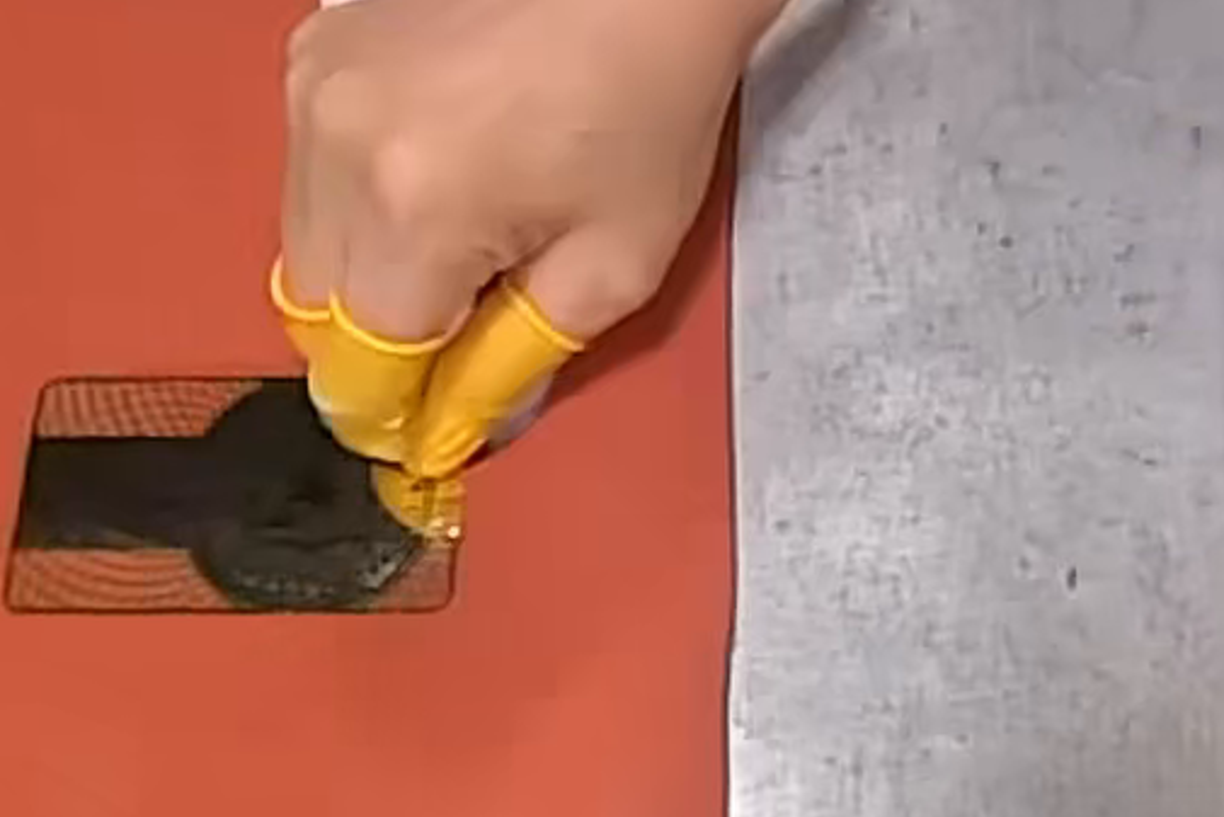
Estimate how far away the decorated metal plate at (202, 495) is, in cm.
32.1
